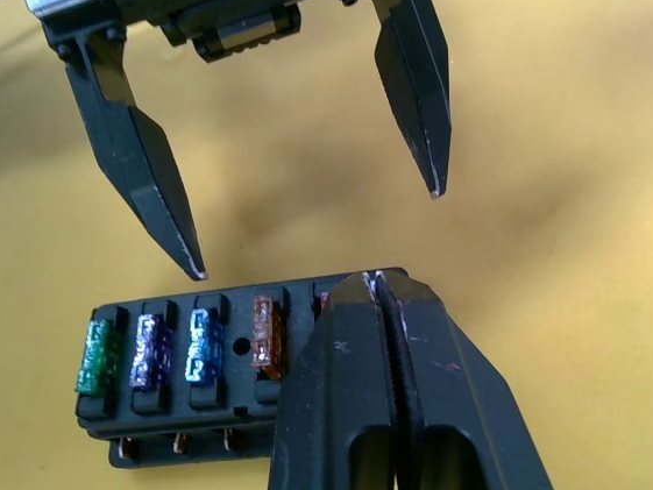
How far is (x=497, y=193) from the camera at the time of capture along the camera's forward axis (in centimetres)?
15.6

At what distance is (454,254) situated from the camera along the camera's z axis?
0.489ft

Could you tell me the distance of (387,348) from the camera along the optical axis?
0.225ft

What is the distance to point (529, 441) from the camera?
5.8 centimetres

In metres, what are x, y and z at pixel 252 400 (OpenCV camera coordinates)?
(-0.019, 0.040, 0.117)

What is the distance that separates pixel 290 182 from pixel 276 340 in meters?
0.07

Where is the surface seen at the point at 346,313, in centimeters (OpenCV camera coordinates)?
(0.3, 1.1, 7.5)

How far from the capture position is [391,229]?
0.16 meters

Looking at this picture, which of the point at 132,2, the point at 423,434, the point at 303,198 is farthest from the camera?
the point at 303,198

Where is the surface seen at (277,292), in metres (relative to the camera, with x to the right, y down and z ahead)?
(-0.014, 0.013, 0.127)

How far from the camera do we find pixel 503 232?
5.90 inches

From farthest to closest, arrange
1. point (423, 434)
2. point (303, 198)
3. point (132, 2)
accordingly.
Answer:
point (303, 198) → point (132, 2) → point (423, 434)

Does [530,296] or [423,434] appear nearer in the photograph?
[423,434]

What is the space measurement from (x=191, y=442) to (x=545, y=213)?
132mm

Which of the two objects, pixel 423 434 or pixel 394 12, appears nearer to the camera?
pixel 423 434

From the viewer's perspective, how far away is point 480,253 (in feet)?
0.48

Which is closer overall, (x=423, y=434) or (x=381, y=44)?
(x=423, y=434)

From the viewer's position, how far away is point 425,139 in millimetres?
124

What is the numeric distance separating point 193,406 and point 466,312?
0.08 meters

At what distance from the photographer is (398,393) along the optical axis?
0.212ft

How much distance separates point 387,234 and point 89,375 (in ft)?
0.32

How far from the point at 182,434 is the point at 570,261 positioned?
0.420 feet

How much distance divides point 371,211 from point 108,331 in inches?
3.58
